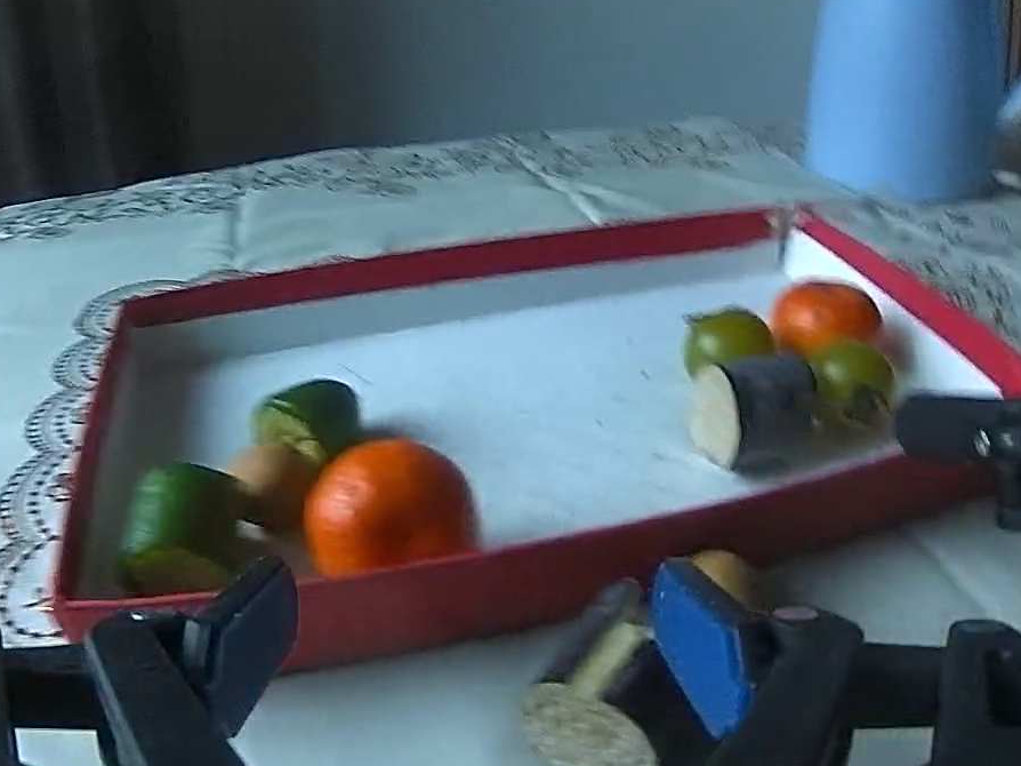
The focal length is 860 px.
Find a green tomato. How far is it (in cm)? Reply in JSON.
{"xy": [726, 335], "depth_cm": 29.9}
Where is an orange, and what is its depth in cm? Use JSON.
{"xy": [390, 500], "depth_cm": 20.5}
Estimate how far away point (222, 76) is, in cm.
125.1
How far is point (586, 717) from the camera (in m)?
0.160
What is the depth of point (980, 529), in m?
0.237
